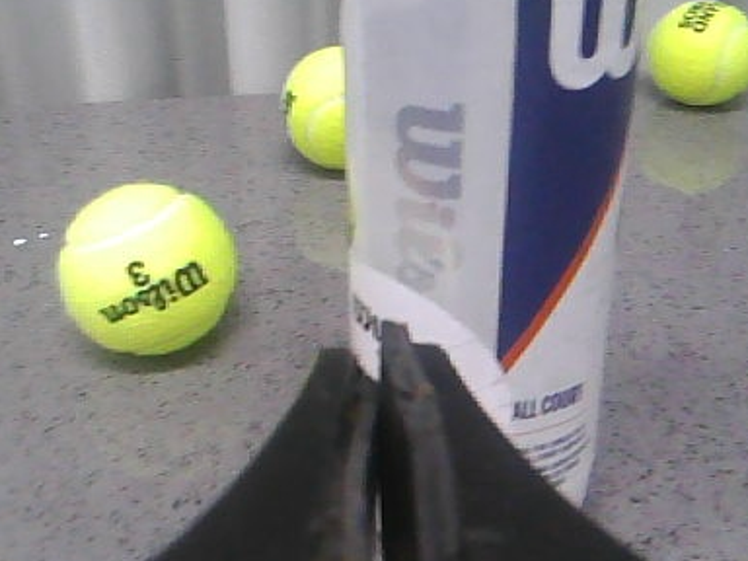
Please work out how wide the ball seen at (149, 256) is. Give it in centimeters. 6.7 centimeters
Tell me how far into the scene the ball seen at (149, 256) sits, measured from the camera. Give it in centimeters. 35.2 centimeters
